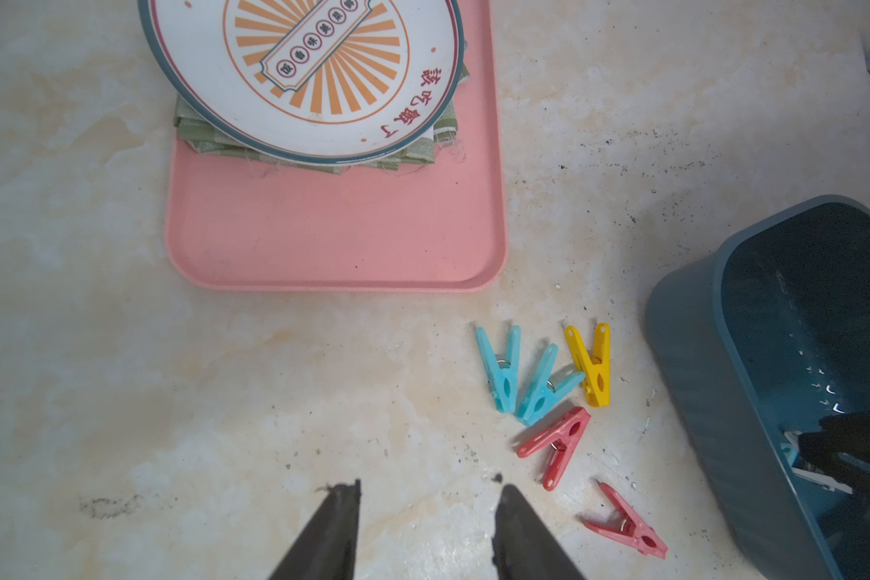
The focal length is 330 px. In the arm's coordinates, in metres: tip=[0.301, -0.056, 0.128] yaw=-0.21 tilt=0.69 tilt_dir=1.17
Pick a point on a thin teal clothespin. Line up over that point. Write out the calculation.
Thin teal clothespin: at (499, 367)
Where the gripper would land: (386, 432)
Gap right in the picture ≈ 0.072 m
Gap up in the picture ≈ 0.037 m
Picture right, in the arm's axes = (cos(yaw), sin(yaw)) = (cos(-0.21), sin(-0.21)) = (0.978, -0.208)
Picture up, in the arm's axes = (-sin(yaw), cos(yaw)) = (0.208, 0.978)
Move = gap right * picture right + gap up * picture up = 0.072 * (0.978, -0.208) + 0.037 * (0.208, 0.978) = (0.078, 0.021) m
Target = tip + move = (0.301, -0.056) + (0.078, 0.021) = (0.379, -0.035) m
Distance to move = sqrt(0.078^2 + 0.021^2) = 0.081 m
Lined up before moving (within 0.02 m)? 0.081 >= 0.02, so no
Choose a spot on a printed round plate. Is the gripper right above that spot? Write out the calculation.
Printed round plate: at (324, 81)
Where the gripper would land: (386, 432)
Gap right in the picture ≈ -0.048 m
Gap up in the picture ≈ 0.215 m
Picture right, in the arm's axes = (cos(yaw), sin(yaw)) = (cos(-0.21), sin(-0.21)) = (0.978, -0.208)
Picture up, in the arm's axes = (-sin(yaw), cos(yaw)) = (0.208, 0.978)
Move = gap right * picture right + gap up * picture up = -0.048 * (0.978, -0.208) + 0.215 * (0.208, 0.978) = (-0.002, 0.220) m
Target = tip + move = (0.301, -0.056) + (-0.002, 0.220) = (0.299, 0.164) m
Distance to move = sqrt((-0.002)^2 + 0.220^2) = 0.220 m
Lined up (within 0.02 m)? 0.220 >= 0.02, so no
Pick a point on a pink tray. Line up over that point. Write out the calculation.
Pink tray: at (266, 227)
Where the gripper would land: (386, 432)
Gap right in the picture ≈ -0.082 m
Gap up in the picture ≈ 0.122 m
Picture right, in the arm's axes = (cos(yaw), sin(yaw)) = (cos(-0.21), sin(-0.21)) = (0.978, -0.208)
Picture up, in the arm's axes = (-sin(yaw), cos(yaw)) = (0.208, 0.978)
Move = gap right * picture right + gap up * picture up = -0.082 * (0.978, -0.208) + 0.122 * (0.208, 0.978) = (-0.055, 0.136) m
Target = tip + move = (0.301, -0.056) + (-0.055, 0.136) = (0.246, 0.080) m
Distance to move = sqrt((-0.055)^2 + 0.136^2) = 0.147 m
Lined up before moving (within 0.02 m)? 0.147 >= 0.02, so no
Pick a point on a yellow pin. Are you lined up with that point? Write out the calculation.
Yellow pin: at (594, 363)
Where the gripper would land: (386, 432)
Gap right in the picture ≈ 0.146 m
Gap up in the picture ≈ 0.040 m
Picture right, in the arm's axes = (cos(yaw), sin(yaw)) = (cos(-0.21), sin(-0.21)) = (0.978, -0.208)
Picture up, in the arm's axes = (-sin(yaw), cos(yaw)) = (0.208, 0.978)
Move = gap right * picture right + gap up * picture up = 0.146 * (0.978, -0.208) + 0.040 * (0.208, 0.978) = (0.151, 0.009) m
Target = tip + move = (0.301, -0.056) + (0.151, 0.009) = (0.452, -0.047) m
Distance to move = sqrt(0.151^2 + 0.009^2) = 0.151 m
Lined up (within 0.02 m)? 0.151 >= 0.02, so no
